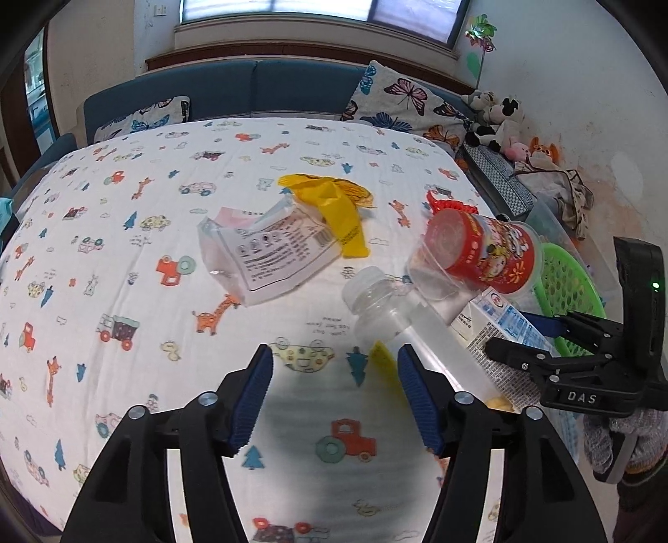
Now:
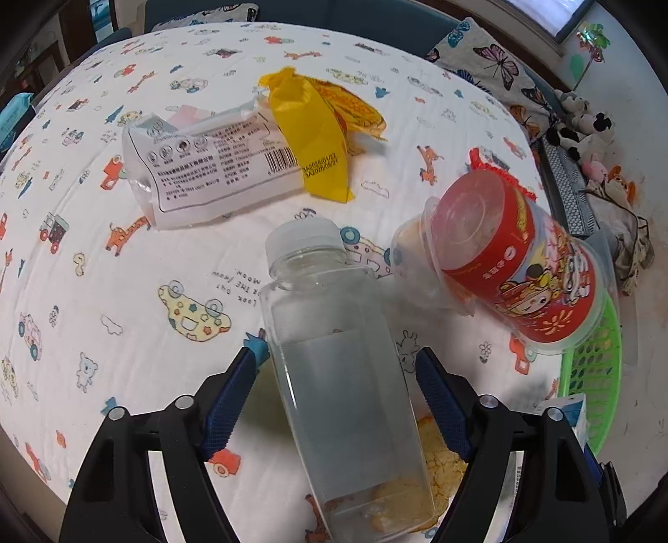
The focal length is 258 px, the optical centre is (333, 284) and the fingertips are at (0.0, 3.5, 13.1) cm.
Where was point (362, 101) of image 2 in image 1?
[356, 186]
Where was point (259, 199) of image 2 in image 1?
[319, 267]
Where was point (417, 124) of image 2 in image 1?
[381, 185]
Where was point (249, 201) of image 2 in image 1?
[313, 270]
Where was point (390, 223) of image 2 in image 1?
[398, 260]
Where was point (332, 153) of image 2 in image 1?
[355, 226]
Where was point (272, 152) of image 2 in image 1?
[316, 234]
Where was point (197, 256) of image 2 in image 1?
[289, 316]
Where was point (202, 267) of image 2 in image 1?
[296, 322]
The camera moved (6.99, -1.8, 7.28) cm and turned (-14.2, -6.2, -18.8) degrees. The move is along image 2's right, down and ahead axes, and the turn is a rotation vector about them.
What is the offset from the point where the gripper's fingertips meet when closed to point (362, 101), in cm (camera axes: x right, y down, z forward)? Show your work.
Match in image 1: (356, 186)
Lens distortion: significant, but it mostly cancels in the depth
Without the rotation = (356, 186) rotated by (14.2, 6.2, 18.8) degrees = (436, 122)
Disparity in x = 436 - 362 = 74 px
Pixels from centre = 436 - 333 = 103 px
Depth = (focal length · move right - pixels from centre · move ahead) / disparity = (258 · 6.99 - 103 · 7.28) / 74 = (1803.42 - 749.84) / 74 = 1053.58 / 74 = 14.2 cm
Right of the camera ≈ 1.9 cm
Down from the camera ≈ -12.4 cm
From the fingertips = (right, down, depth) - fingertips = (1.9, -12.4, 14.2) - (0.0, 3.5, 13.1) = (1.9, -15.9, 1.1) cm
Is that point where the fingertips would close? no
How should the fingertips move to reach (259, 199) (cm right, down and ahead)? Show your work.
Match in image 1: (319, 267)
Lens distortion: small
Without the rotation = (319, 267) rotated by (14.2, 6.2, 18.8) degrees = (364, 202)
Disparity in x = 364 - 259 = 105 px
Pixels from centre = 364 - 333 = 31 px
Depth = (focal length · move right - pixels from centre · move ahead) / disparity = (258 · 6.99 - 31 · 7.28) / 105 = (1803.42 - 225.68) / 105 = 1577.74 / 105 = 15.0 cm
Right of the camera ≈ -4.6 cm
Down from the camera ≈ -5.3 cm
From the fingertips = (right, down, depth) - fingertips = (-4.6, -5.3, 15.0) - (0.0, 3.5, 13.1) = (-4.6, -8.8, 1.9) cm
Is that point where the fingertips would close? no
